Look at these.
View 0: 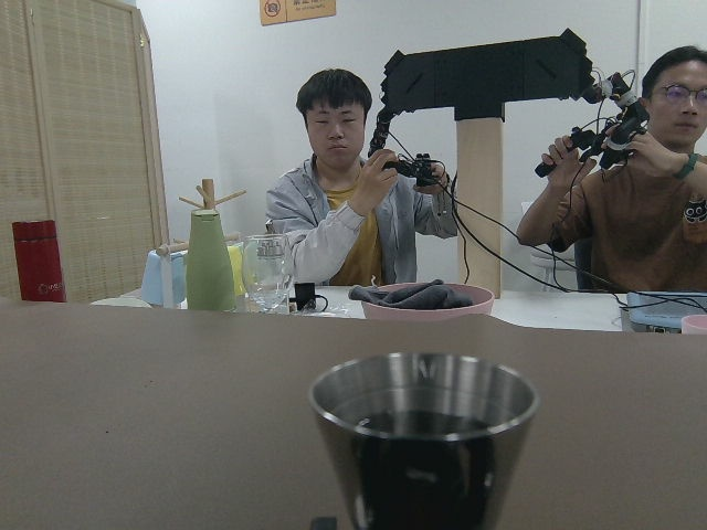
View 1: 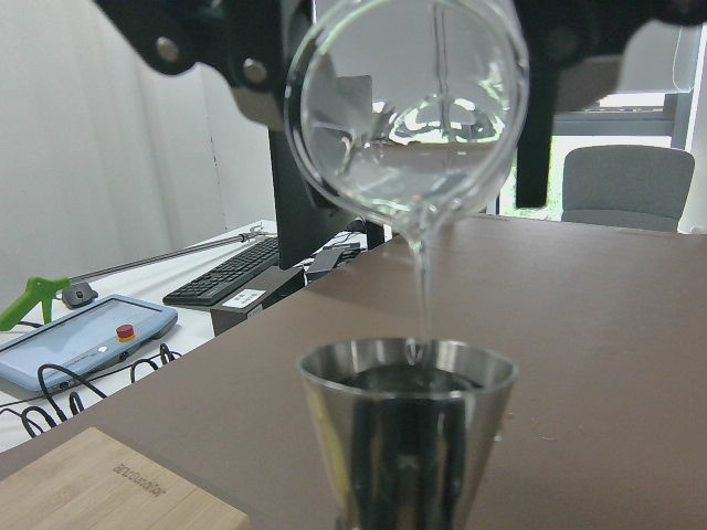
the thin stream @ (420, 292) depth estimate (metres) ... 0.86
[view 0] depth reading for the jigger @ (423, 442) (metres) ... 0.09
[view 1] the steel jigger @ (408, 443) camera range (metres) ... 0.09
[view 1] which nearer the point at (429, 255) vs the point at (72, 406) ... point at (72, 406)
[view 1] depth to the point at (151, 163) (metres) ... 2.48
